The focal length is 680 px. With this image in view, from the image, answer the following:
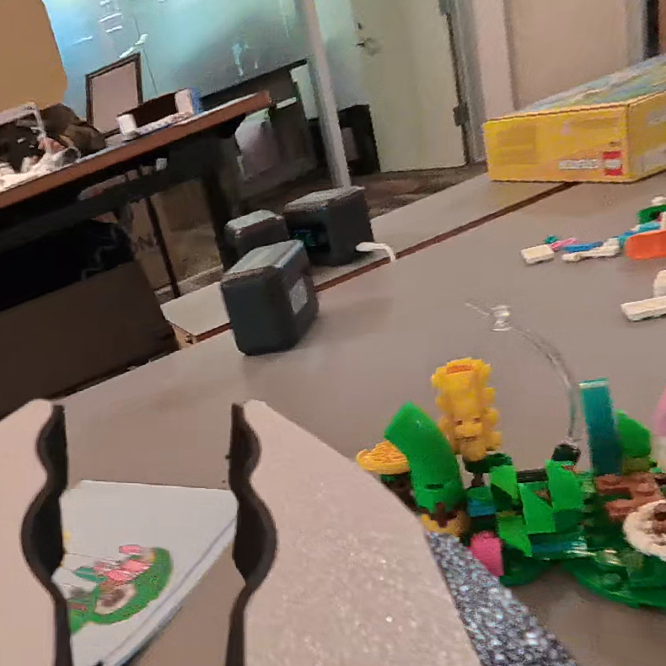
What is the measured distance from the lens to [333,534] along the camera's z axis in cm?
9.3

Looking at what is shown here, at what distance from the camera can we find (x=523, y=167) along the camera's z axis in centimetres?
78.8

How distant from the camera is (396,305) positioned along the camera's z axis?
52.8cm

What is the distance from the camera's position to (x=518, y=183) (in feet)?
2.580

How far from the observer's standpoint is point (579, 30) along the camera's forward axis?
5296mm

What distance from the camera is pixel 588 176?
0.711 meters

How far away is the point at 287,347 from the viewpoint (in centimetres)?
49.4
